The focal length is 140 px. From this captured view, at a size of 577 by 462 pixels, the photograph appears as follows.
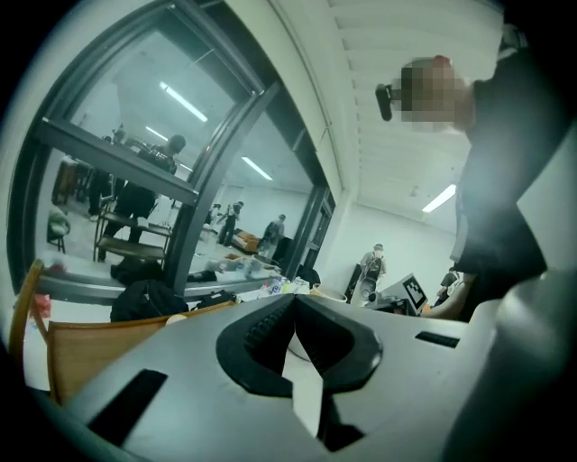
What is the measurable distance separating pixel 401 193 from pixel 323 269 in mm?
2439

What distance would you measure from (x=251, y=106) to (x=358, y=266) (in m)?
3.46

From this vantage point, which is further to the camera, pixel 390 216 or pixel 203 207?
pixel 390 216

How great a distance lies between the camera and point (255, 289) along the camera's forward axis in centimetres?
140.4

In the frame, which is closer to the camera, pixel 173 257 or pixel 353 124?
pixel 173 257

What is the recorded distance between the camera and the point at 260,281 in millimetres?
1496

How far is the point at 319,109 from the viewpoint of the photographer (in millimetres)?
1186

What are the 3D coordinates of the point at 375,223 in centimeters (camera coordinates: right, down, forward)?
(224.2, -18.1, 326.0)

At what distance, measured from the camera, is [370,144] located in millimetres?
1794

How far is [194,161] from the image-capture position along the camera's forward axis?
1.924 feet

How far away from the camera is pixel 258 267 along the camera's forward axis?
1.85m

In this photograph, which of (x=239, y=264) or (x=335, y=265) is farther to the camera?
(x=335, y=265)

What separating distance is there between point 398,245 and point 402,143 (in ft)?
8.10

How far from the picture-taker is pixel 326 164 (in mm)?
1775

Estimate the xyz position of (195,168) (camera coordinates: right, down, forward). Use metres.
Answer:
(-0.503, -0.327, 0.596)

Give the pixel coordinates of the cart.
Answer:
[81, 347]

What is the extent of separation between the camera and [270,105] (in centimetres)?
93.6

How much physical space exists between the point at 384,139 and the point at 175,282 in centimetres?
277.0
